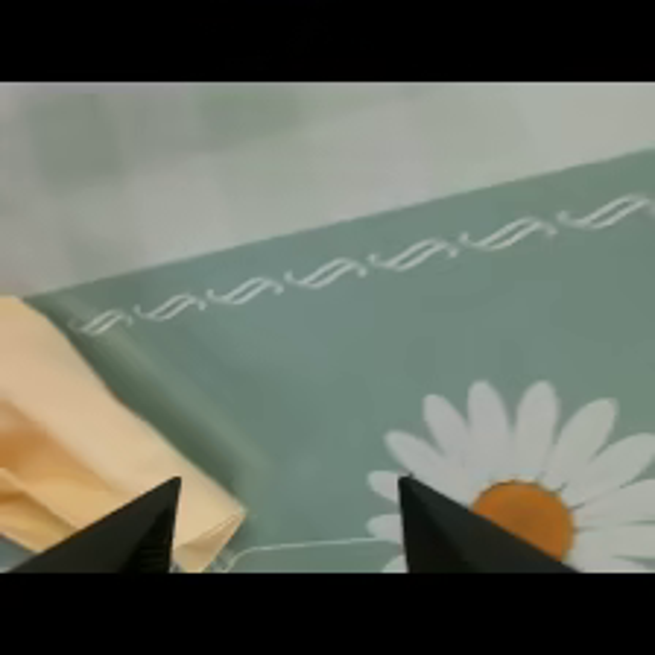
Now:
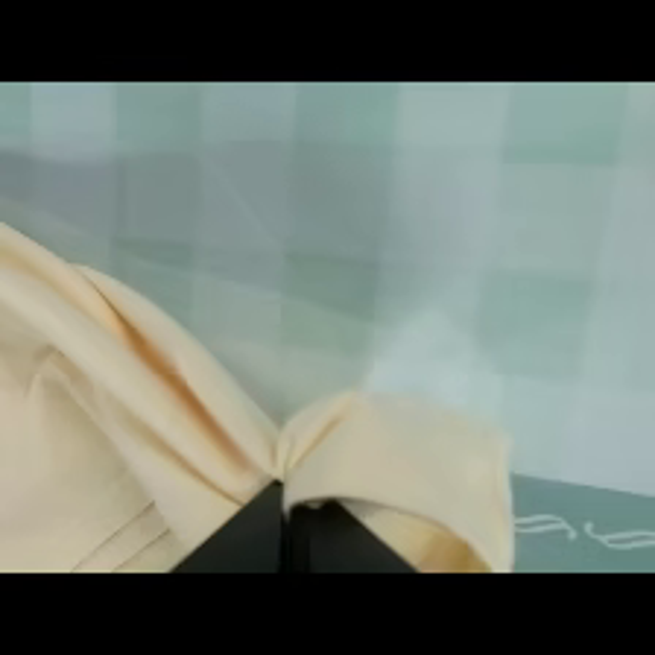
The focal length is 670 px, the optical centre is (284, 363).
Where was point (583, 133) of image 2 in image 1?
out of view
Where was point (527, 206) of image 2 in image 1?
out of view
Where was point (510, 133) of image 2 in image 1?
out of view
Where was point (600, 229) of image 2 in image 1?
out of view
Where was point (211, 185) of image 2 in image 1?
out of view
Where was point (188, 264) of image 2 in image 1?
out of view
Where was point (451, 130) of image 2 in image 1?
out of view
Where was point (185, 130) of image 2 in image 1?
out of view
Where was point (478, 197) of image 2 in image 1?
out of view
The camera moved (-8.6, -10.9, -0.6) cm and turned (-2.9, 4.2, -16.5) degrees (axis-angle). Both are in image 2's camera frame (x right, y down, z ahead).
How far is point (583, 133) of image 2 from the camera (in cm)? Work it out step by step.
Same point in image 1: out of view, so can't triangulate
Depth ≈ 24.8 cm
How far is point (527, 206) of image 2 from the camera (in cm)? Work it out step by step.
Same point in image 1: out of view, so can't triangulate
Depth ≈ 25.7 cm
